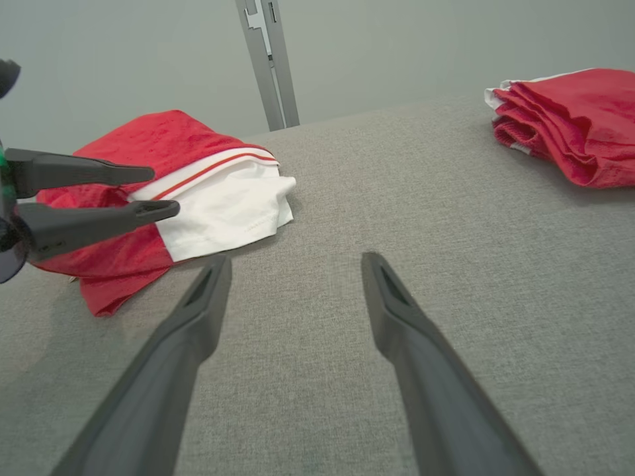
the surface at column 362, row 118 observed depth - 45 cm.
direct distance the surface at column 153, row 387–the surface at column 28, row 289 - 32 cm.
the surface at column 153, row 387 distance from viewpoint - 6 cm.
